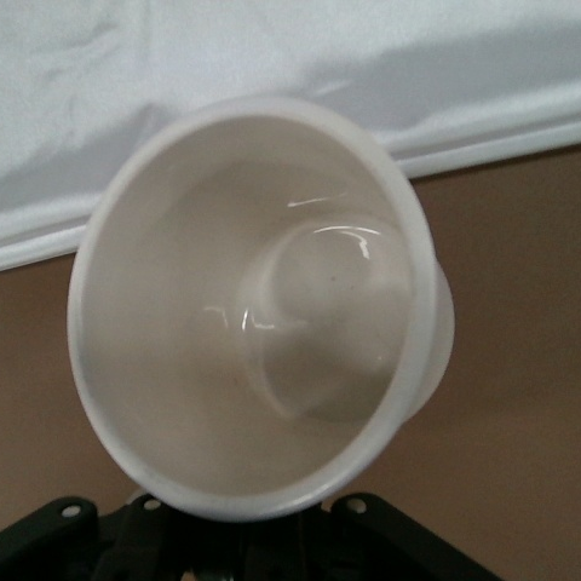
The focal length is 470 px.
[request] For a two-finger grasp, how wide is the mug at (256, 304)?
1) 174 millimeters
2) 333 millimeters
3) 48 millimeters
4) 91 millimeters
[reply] 4
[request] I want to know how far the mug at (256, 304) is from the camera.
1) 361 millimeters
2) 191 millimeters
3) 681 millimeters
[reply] 2
